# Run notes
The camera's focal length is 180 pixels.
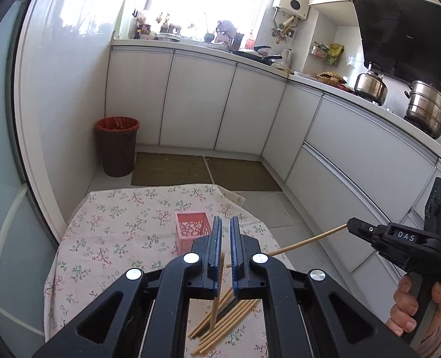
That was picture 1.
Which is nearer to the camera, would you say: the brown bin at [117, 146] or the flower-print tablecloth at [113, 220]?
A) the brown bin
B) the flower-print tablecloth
B
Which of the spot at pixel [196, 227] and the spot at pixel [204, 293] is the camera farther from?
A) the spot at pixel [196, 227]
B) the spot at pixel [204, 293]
A
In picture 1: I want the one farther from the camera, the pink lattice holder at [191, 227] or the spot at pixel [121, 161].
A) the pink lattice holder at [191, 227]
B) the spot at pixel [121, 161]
B
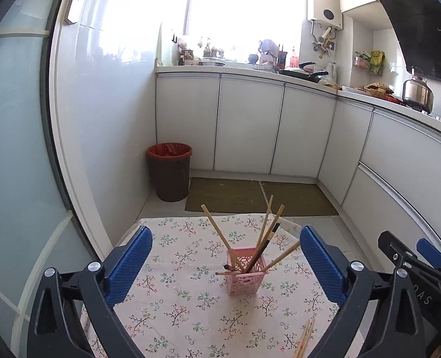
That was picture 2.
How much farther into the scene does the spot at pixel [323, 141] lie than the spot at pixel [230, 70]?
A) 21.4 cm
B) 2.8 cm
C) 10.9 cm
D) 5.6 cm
A
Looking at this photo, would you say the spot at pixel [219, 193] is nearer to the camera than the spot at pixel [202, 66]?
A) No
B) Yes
A
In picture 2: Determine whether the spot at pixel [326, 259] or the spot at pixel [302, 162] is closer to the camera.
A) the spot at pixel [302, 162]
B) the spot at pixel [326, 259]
B
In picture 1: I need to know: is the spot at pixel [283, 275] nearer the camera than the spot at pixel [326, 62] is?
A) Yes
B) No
A
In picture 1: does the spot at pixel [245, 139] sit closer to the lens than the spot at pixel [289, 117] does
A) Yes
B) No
B
